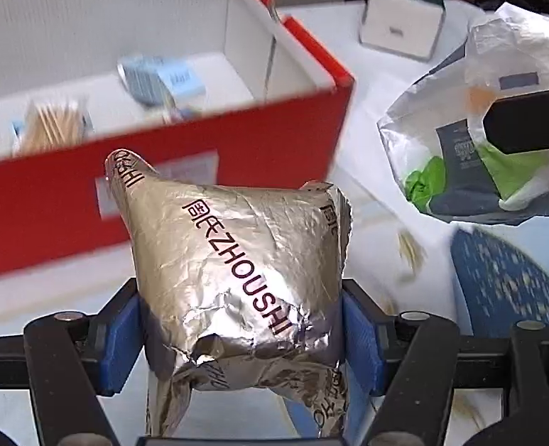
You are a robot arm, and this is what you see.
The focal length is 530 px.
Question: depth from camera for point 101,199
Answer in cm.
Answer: 31.8 centimetres.

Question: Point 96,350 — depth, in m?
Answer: 0.103 metres.

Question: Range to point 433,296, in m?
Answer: 0.374 metres.

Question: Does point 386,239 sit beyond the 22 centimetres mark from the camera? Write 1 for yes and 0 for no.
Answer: 1

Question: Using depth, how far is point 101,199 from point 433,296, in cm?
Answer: 24.0 centimetres.

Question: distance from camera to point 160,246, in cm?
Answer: 13.7 centimetres.

